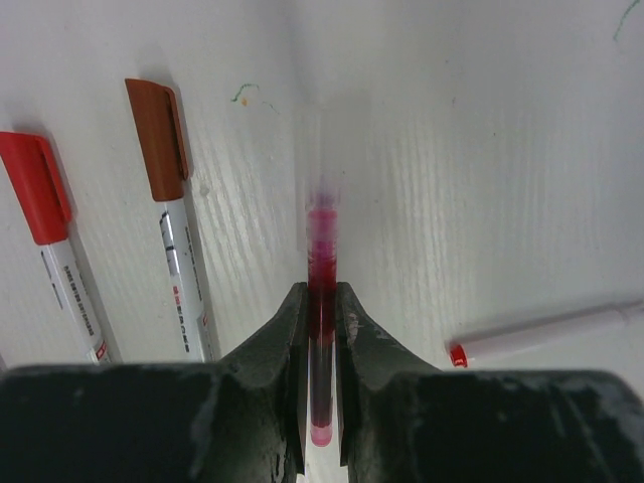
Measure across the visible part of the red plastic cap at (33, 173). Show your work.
Real size ≈ 3.9 cm
Edge pixels: (18, 133), (60, 239)
Size in pixels = √((60 - 18)² + (239 - 133)²) = 114 px
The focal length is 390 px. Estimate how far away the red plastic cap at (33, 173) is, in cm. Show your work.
Distance = focal length · real size / size in pixels = 390 · 3.9 / 114 = 13.3 cm
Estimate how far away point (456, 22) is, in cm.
13.4
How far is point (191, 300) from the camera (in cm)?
15.3
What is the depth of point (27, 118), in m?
0.140
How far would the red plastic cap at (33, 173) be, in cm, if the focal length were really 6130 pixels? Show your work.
Distance = focal length · real size / size in pixels = 6130 · 3.9 / 114 = 209.7 cm
